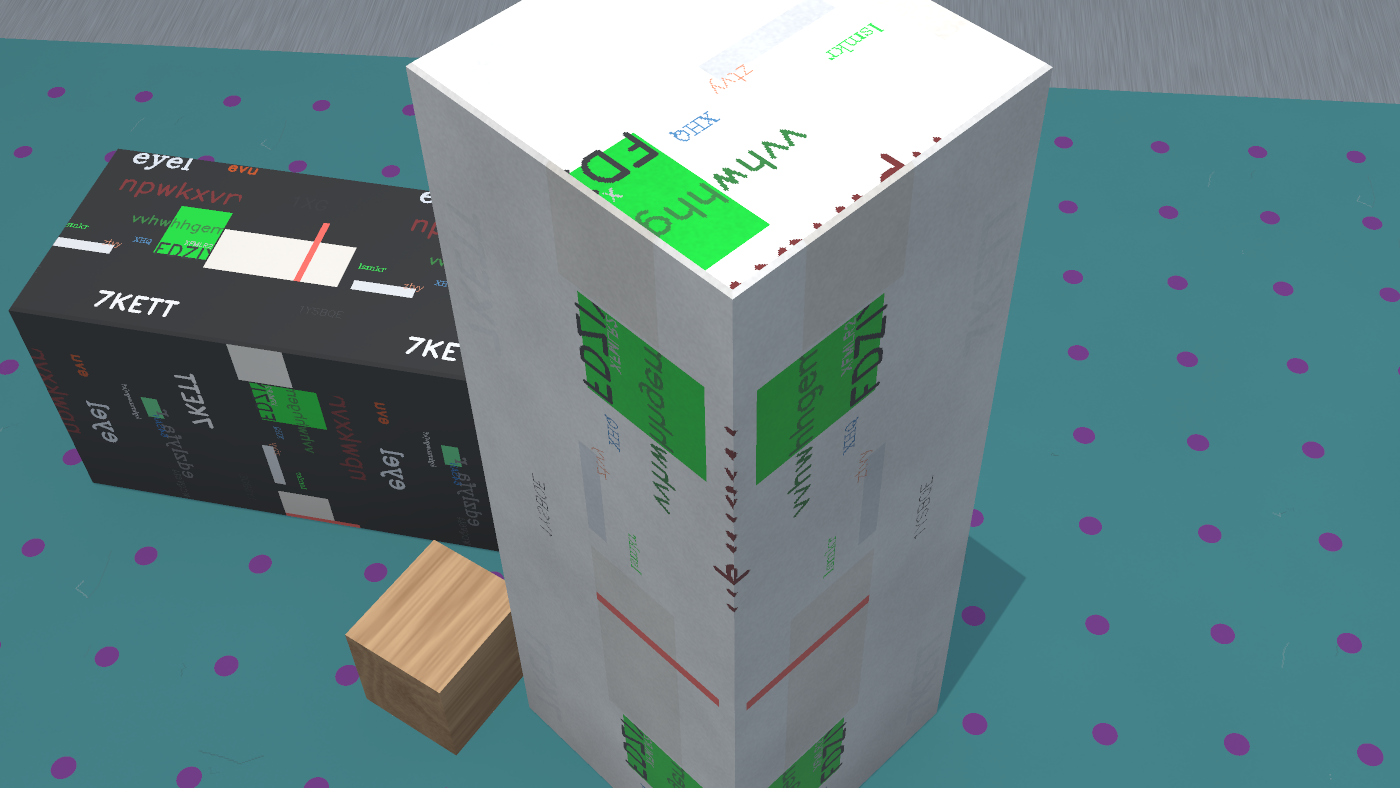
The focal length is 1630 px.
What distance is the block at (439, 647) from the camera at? 401mm
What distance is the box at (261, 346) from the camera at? 410mm
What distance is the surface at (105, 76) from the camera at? 600mm
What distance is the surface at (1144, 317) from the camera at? 511mm
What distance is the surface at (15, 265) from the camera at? 536mm
